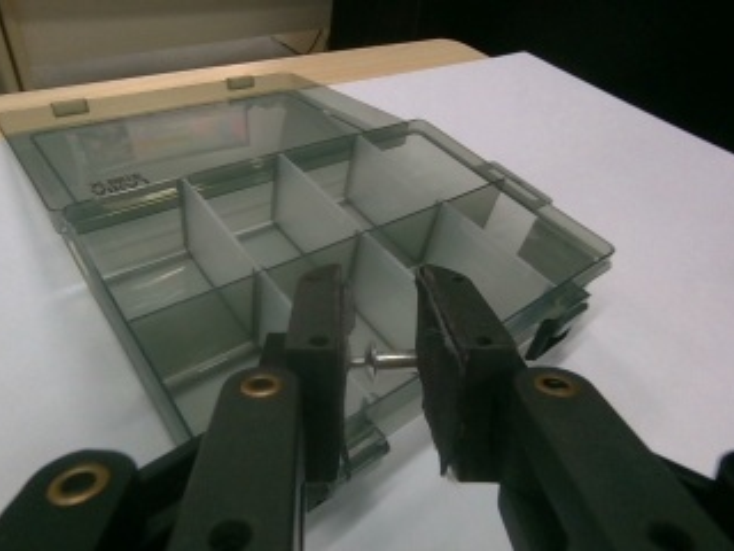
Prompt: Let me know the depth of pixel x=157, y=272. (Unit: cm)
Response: 21.2

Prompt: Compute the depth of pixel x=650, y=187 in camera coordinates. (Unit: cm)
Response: 37.0

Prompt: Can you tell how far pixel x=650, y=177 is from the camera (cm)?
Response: 38.0

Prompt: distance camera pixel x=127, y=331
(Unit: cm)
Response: 14.3

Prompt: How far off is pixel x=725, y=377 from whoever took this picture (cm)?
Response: 24.3

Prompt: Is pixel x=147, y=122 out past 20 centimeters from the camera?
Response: Yes

